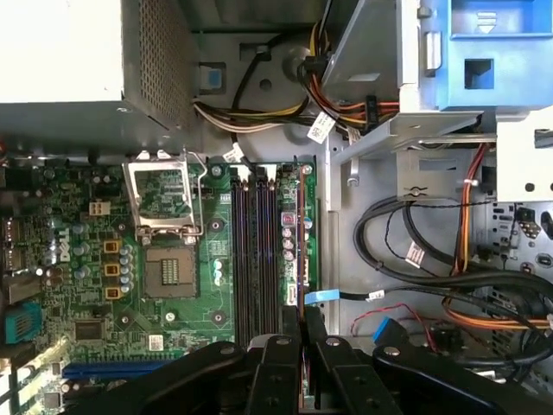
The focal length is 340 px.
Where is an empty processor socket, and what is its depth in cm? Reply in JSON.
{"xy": [168, 272], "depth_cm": 27.4}
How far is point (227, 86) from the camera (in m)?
0.28
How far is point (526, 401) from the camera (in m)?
0.08
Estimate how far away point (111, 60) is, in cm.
12.8
